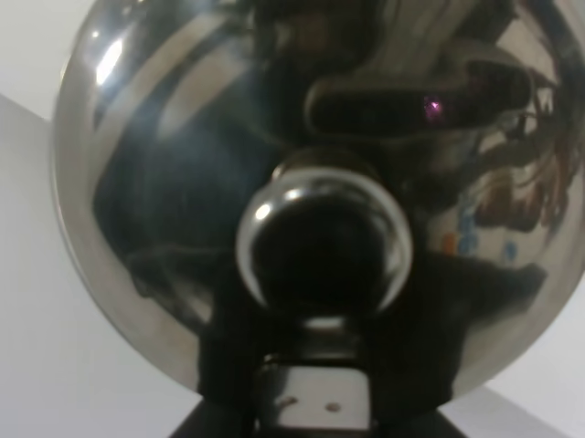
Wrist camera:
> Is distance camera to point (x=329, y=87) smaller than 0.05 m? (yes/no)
no
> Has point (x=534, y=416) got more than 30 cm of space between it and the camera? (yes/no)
yes
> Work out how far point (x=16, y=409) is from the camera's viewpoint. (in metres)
Close to 0.385 m.
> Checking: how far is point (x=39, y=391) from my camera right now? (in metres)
Roughly 0.393 m.
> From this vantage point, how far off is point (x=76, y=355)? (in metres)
It's about 0.408 m away.
